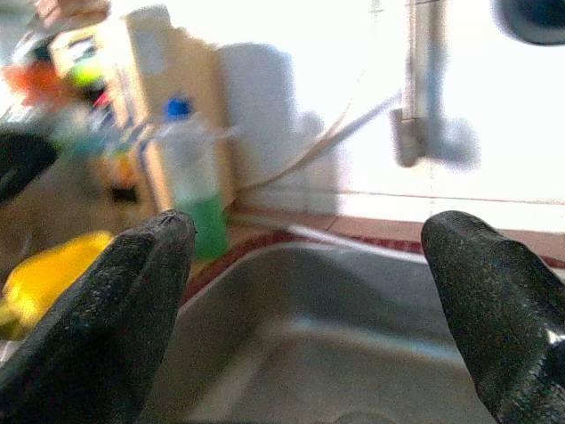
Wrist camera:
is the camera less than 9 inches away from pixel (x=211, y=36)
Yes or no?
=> No
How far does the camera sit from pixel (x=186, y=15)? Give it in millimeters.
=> The camera is 552 millimeters from pixel (x=186, y=15).
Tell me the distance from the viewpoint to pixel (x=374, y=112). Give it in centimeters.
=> Close to 46.9 centimeters.
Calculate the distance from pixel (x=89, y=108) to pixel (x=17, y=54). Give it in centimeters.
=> roughly 18.4 centimeters
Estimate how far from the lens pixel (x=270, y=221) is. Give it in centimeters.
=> 54.4 centimeters or so.
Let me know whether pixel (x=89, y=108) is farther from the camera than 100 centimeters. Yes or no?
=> No
